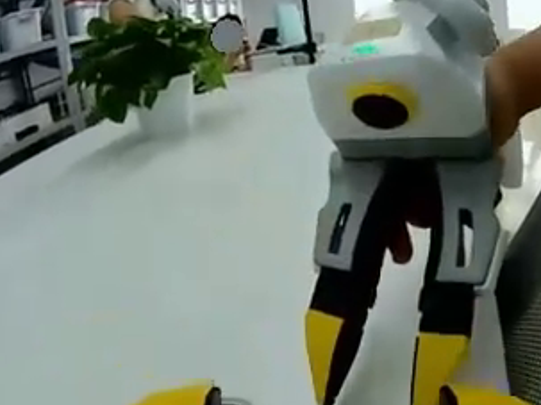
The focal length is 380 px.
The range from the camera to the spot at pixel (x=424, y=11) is 12.8 centimetres.
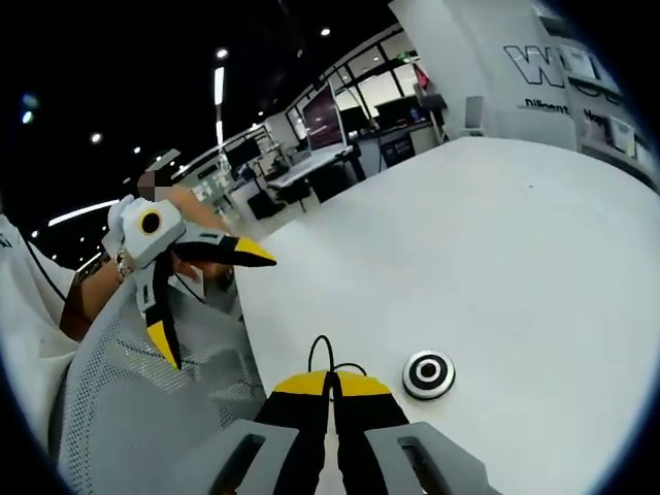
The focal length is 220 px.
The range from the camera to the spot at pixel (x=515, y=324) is 14.8 centimetres.
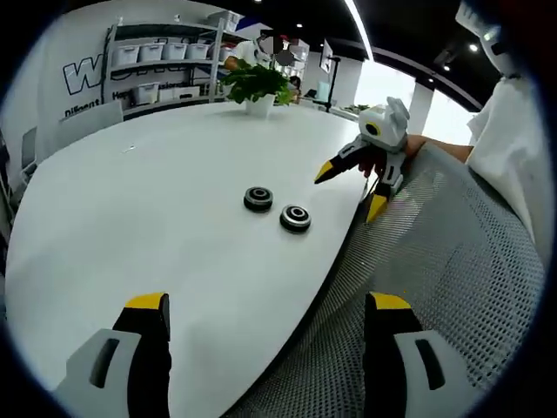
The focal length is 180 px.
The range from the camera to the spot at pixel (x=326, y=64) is 156.5 centimetres.
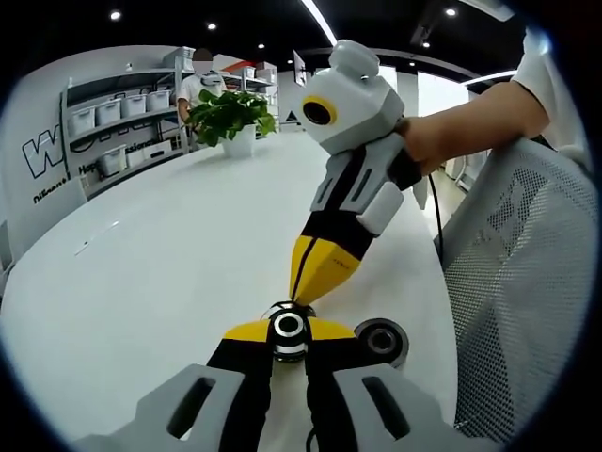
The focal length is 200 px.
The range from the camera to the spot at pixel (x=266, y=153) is 73.3 centimetres.
